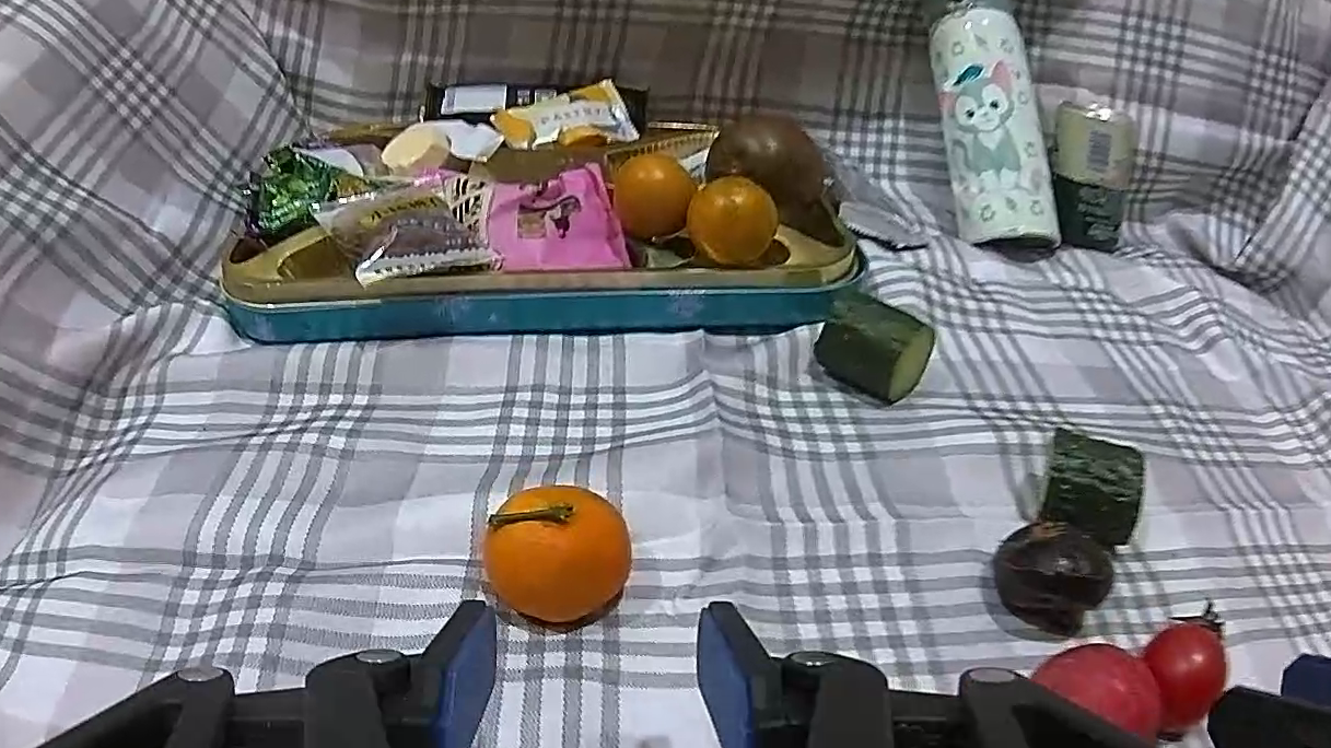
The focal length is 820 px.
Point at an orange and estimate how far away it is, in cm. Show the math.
Pixel: (556, 553)
Edges: (482, 555), (630, 555)
Apparent span = 630 − 482 = 148 px
Physical span ≈ 4.2 cm
Distance from the camera = focal length × physical span ÷ apparent span = 820 × 4.2 ÷ 148 = 23.3 cm
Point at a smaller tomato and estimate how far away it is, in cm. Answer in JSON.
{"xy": [1188, 662], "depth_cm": 18.5}
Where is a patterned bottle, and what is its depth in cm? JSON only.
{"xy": [993, 138], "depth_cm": 41.8}
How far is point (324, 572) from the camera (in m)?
0.24
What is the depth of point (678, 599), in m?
0.24
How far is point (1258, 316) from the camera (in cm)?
38.9
